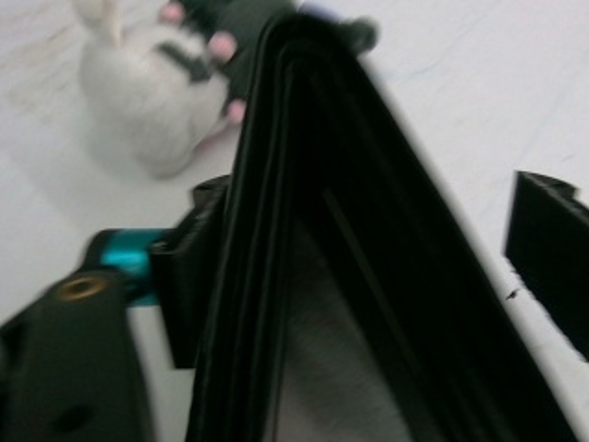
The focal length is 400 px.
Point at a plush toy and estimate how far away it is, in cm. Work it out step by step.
Pixel: (151, 83)
Endpoints: (96, 115), (181, 29)
Size in the image = √((181 − 96)² + (115 − 29)²) = 121 px
True size ≈ 4.6 cm
Depth = focal length × true size / size in the image = 400 × 4.6 / 121 = 15.2 cm
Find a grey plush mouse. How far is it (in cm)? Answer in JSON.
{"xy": [230, 21], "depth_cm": 15.9}
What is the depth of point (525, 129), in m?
0.224
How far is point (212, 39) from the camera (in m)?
0.155
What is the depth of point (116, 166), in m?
0.178
